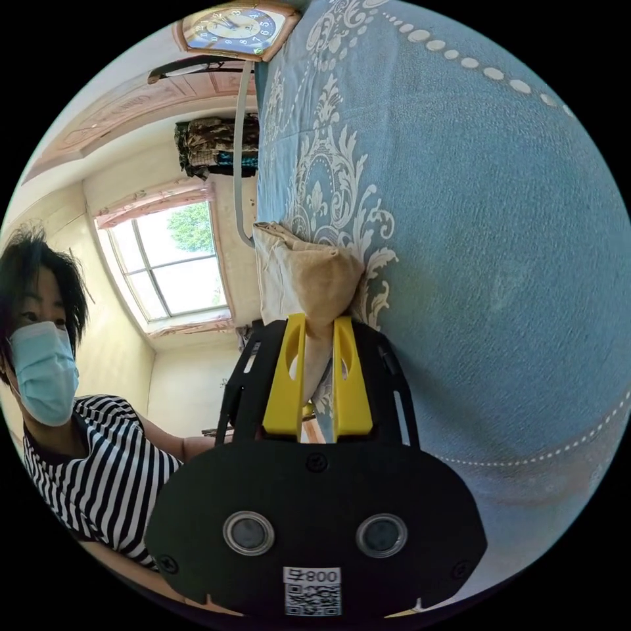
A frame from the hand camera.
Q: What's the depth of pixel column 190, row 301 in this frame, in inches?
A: 133 inches
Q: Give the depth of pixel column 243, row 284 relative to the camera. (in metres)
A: 3.45 metres
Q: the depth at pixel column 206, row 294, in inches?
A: 134 inches
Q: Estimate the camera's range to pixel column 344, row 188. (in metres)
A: 0.14 metres
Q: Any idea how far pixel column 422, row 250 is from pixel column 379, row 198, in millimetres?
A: 52 millimetres
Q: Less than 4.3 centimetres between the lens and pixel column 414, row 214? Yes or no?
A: no
